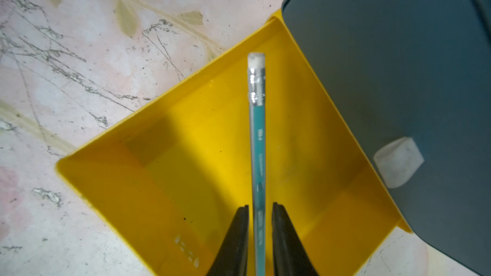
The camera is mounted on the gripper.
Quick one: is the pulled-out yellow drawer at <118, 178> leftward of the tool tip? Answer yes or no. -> yes
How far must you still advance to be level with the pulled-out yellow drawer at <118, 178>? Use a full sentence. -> Depth-wise, along the approach, the pulled-out yellow drawer at <118, 178> lies in front of the fingers by 2.5 cm.
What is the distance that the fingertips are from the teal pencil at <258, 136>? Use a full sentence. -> From the end effector fingertips to the teal pencil at <258, 136> it is 4.4 cm.
